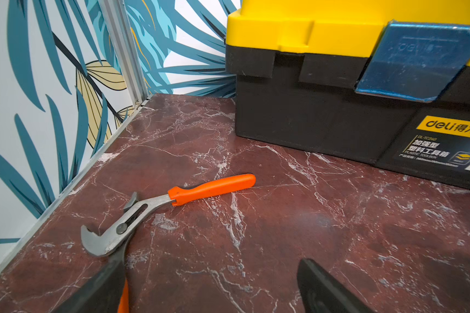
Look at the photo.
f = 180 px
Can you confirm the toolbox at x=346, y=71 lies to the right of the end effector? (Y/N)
Y
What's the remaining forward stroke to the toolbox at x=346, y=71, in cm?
14.0 cm
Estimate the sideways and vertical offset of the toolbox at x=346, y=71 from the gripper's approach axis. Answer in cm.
right 13.6 cm, up 8.2 cm
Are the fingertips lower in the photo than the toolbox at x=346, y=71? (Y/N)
Y
